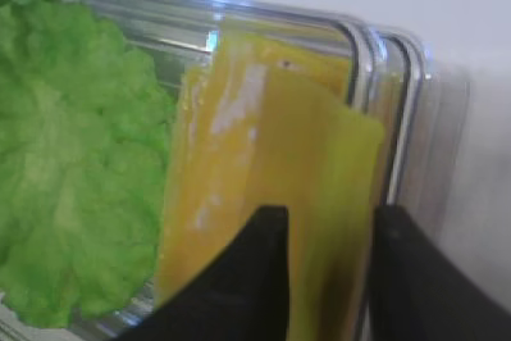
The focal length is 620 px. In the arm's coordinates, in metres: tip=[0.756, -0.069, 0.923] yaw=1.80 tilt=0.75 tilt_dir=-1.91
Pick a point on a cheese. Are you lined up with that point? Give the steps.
Cheese: at (302, 183)
Spot straight below the gripper: (356, 287)
Offset right in the image ≈ -0.014 m
Offset up in the image ≈ 0.021 m
Image right, in the arm's axes = (cos(yaw), sin(yaw)) = (cos(1.80), sin(1.80)) = (-0.227, 0.974)
Image up, in the arm's axes = (-sin(yaw), cos(yaw)) = (-0.974, -0.227)
Move = offset right × image right + offset up × image up = -0.014 × (-0.227, 0.974) + 0.021 × (-0.974, -0.227) = (-0.017, -0.018) m
Target = tip + move = (0.756, -0.069) + (-0.017, -0.018) = (0.739, -0.087) m
Length of the move = √((-0.017)² + (-0.018)²) = 0.025 m
Lined up (within 0.02 m)? 0.025 ≥ 0.02, so no
